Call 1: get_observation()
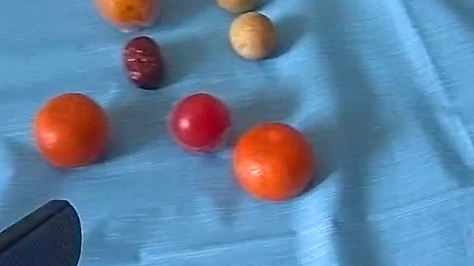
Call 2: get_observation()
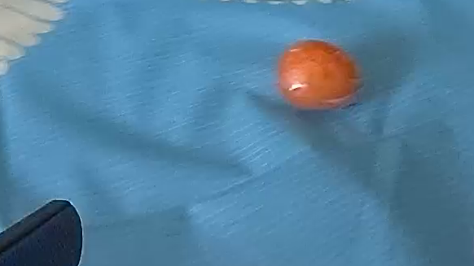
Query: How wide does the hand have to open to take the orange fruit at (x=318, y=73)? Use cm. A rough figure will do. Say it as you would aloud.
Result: Four centimetres.
